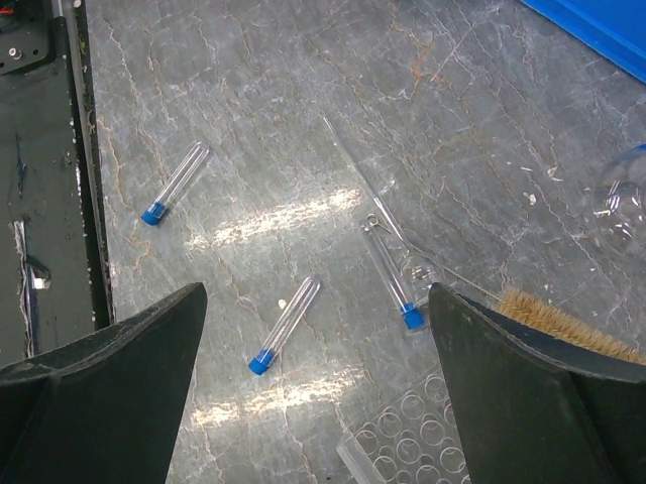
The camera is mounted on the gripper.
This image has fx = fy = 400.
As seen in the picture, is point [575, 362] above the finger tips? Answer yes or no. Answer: No.
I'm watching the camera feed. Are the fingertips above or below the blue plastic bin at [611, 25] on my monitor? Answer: In the image, the fingertips are below the blue plastic bin at [611, 25].
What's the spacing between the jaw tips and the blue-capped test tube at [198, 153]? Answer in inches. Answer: That's about 10 inches.
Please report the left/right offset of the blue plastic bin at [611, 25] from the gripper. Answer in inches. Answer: It comes to 8 inches right.
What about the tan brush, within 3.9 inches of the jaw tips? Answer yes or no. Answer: No.
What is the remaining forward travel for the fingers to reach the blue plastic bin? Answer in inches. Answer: 8 inches more.
